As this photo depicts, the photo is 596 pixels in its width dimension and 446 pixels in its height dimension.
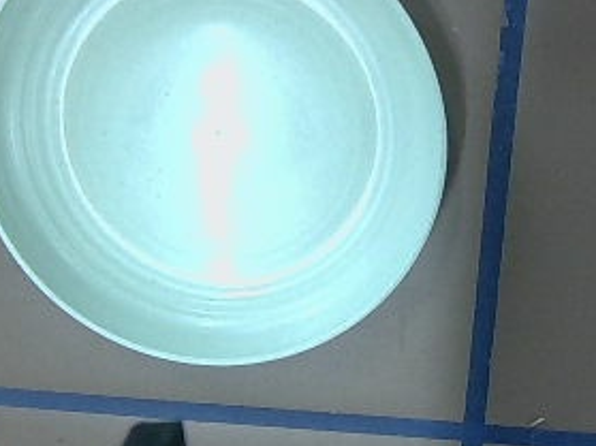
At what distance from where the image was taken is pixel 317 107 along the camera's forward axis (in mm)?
419

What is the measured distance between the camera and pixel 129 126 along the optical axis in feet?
1.420

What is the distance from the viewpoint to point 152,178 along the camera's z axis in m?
0.439

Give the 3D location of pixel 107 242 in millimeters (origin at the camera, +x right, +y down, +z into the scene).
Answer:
(-82, 8, 449)

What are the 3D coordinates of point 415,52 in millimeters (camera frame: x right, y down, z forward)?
(46, -68, 391)

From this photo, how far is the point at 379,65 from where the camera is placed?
0.405m

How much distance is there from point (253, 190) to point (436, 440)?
147 mm

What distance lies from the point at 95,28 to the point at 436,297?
0.185 metres

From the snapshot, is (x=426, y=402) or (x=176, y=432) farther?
(x=426, y=402)

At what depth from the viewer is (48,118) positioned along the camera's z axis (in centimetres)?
43.4

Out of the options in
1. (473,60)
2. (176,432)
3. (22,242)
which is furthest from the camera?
(22,242)

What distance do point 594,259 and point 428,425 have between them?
0.111 m

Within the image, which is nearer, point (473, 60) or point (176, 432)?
point (176, 432)

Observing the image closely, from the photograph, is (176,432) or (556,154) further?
(556,154)

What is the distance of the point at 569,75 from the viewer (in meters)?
0.406

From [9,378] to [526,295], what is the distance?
0.243 meters

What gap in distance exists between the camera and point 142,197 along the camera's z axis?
0.442 meters

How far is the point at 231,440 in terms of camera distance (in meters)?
0.482

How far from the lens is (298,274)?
0.440 m

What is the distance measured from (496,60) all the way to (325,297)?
12.5 cm

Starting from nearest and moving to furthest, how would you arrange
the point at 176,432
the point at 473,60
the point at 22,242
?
the point at 176,432
the point at 473,60
the point at 22,242

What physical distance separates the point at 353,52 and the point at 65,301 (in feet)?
0.531

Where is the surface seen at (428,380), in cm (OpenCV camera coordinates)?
(6.0, 7.3, 45.8)
